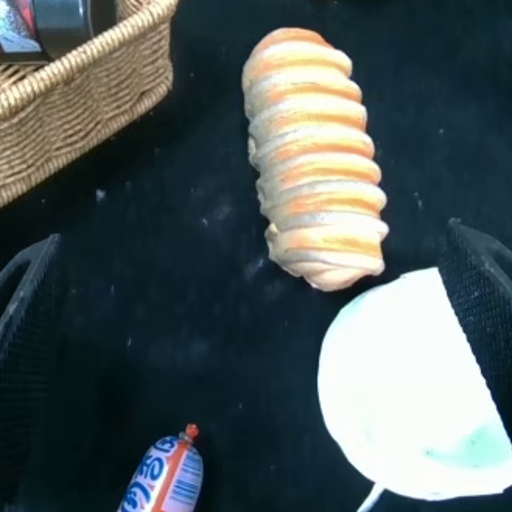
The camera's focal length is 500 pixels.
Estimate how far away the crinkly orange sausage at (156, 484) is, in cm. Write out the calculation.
Physical size ≈ 2.7 cm
Edges: (134, 474), (197, 502)
Size in pixels = √((197 − 134)² + (502 − 474)²) = 69 px
Depth = focal length × physical size / size in pixels = 500 × 2.7 / 69 = 19.6 cm
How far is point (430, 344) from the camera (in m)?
0.25
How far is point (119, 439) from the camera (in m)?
0.23
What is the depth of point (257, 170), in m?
0.26
